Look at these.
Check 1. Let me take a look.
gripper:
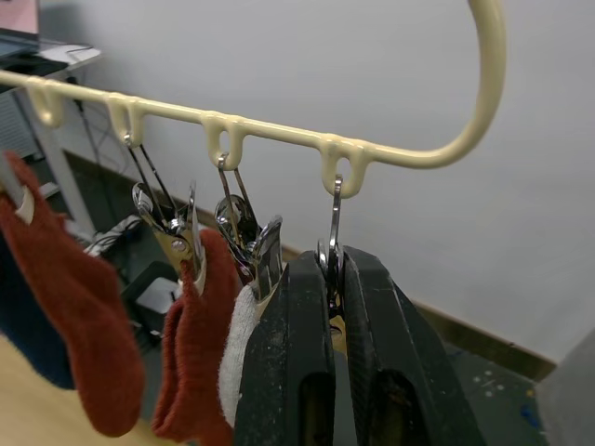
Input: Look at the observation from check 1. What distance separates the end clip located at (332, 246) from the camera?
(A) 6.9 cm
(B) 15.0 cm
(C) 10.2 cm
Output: C
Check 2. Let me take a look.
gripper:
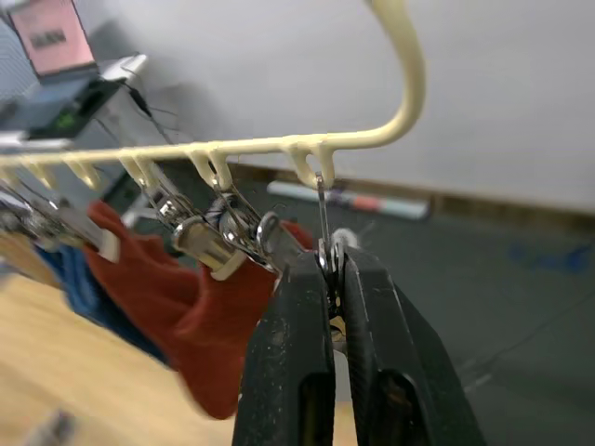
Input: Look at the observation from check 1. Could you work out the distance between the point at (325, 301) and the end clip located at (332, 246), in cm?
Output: 2.9 cm
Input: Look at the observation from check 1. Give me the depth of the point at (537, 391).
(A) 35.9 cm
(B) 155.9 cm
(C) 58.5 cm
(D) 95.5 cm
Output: D
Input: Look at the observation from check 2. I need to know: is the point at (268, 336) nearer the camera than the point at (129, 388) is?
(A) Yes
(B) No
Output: A
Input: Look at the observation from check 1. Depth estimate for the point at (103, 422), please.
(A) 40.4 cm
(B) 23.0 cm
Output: B
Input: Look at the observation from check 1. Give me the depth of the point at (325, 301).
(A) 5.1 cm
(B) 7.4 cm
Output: B
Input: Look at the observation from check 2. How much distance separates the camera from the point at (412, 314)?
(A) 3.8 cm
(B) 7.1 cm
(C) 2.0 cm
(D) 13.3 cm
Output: B
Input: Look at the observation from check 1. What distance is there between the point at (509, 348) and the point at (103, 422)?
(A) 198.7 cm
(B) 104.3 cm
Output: B
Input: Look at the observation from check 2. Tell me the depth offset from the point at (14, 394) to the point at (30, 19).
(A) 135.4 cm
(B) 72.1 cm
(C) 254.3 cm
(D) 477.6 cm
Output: B
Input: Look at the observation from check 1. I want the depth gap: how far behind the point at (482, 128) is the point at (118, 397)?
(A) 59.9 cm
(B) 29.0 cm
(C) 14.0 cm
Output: C
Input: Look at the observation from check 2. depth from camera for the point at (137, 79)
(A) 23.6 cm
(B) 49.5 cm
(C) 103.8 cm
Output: C
